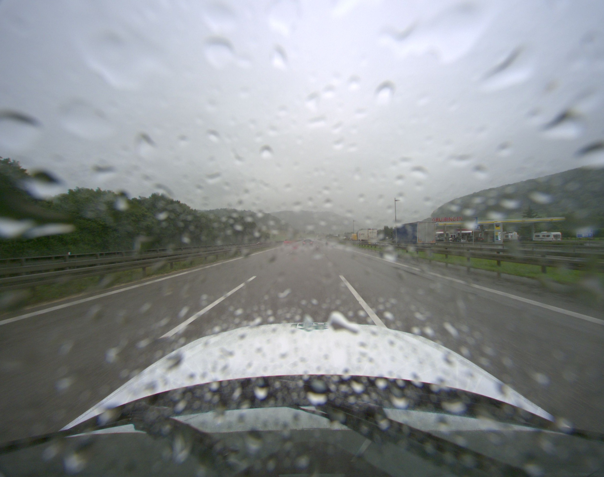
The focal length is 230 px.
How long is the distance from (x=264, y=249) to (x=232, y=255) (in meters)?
11.6

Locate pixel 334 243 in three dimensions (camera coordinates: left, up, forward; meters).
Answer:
(-4.93, -1.04, 38.91)

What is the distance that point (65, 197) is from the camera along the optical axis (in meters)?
35.6

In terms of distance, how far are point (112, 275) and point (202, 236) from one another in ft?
189

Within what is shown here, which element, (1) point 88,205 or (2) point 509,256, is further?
(1) point 88,205

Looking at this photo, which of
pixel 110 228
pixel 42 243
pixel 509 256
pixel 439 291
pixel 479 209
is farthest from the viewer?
pixel 110 228

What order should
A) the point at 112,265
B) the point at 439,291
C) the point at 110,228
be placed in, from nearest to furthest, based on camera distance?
the point at 439,291 → the point at 112,265 → the point at 110,228

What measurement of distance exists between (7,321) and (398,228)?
134 ft

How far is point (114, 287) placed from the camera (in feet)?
25.4

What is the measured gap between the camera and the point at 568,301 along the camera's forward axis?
5034 millimetres

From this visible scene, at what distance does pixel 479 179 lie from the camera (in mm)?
17834

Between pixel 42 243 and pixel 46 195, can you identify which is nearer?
pixel 42 243

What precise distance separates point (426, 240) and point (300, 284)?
29.4 metres

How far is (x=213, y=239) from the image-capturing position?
6991cm

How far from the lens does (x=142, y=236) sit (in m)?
39.8

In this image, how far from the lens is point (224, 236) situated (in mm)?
78408

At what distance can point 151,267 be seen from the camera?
430 inches

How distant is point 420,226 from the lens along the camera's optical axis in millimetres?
31422

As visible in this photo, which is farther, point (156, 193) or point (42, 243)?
point (156, 193)

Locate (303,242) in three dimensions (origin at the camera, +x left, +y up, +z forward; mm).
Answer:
(405, -911, 36822)

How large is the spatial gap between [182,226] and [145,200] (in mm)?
8677

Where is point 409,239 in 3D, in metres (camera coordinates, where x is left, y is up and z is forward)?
(-15.62, -0.28, 34.17)

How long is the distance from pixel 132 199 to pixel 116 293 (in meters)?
52.6
